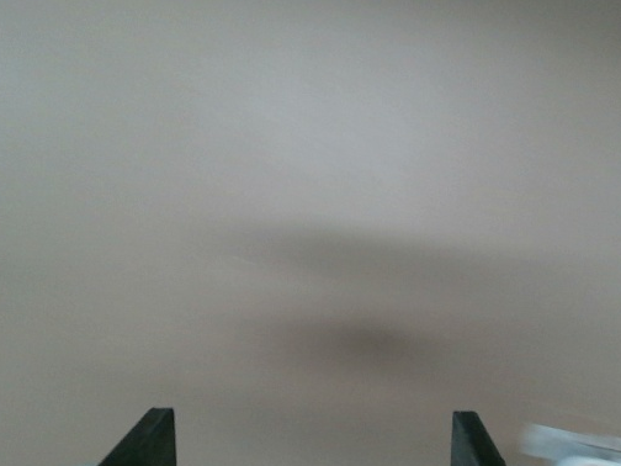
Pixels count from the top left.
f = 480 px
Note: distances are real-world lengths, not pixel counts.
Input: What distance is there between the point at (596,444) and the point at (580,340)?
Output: about 10.5 cm
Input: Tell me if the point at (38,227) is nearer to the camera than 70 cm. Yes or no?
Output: yes
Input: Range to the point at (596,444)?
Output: about 42.7 cm
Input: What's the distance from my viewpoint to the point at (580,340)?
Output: about 41.6 cm
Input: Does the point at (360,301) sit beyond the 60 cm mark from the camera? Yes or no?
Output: no
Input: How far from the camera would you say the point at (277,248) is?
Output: about 43.7 cm
